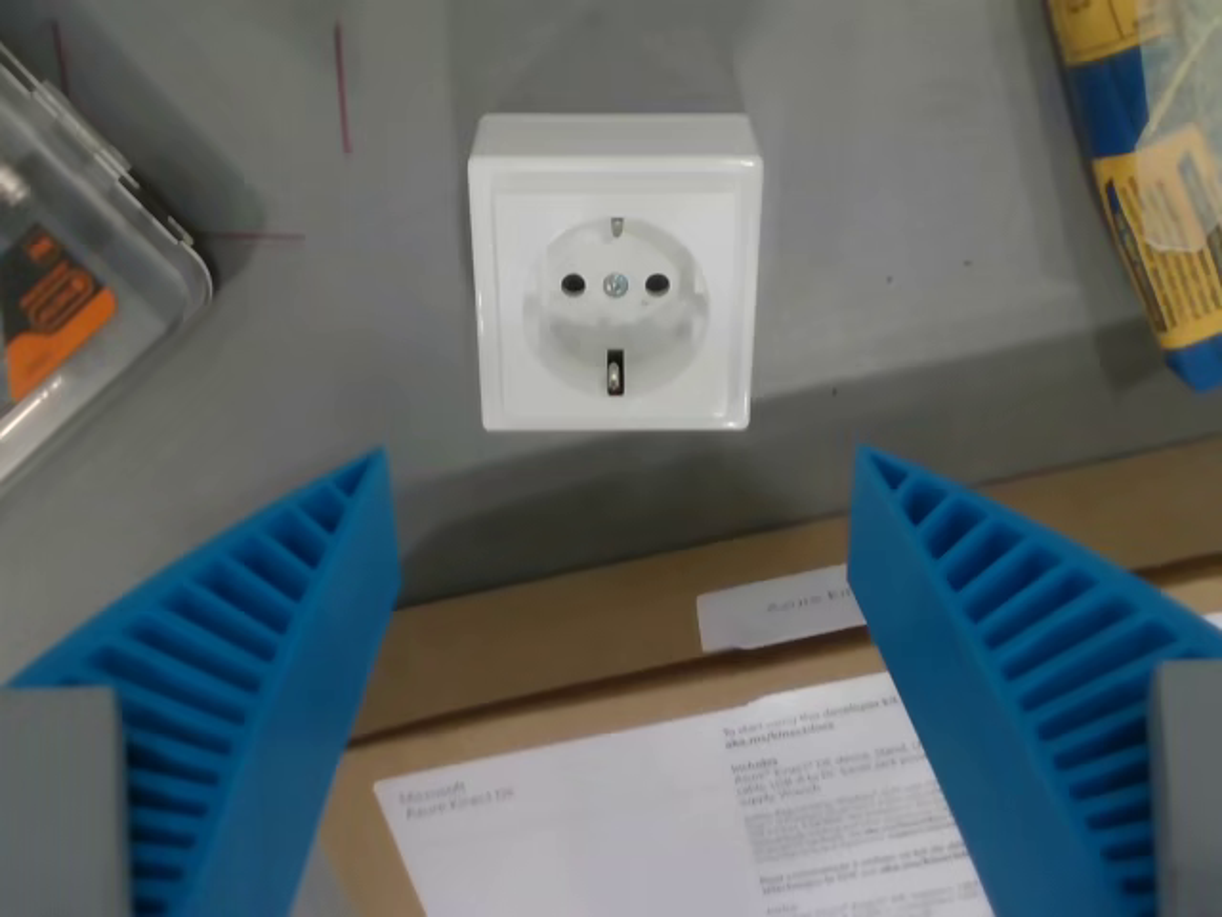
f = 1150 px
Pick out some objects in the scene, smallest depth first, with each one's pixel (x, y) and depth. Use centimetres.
- blue yellow package: [1148, 142]; 25.3 cm
- white power socket: [615, 256]; 25.4 cm
- clear plastic case: [96, 276]; 26.9 cm
- brown cardboard box: [611, 648]; 28.8 cm

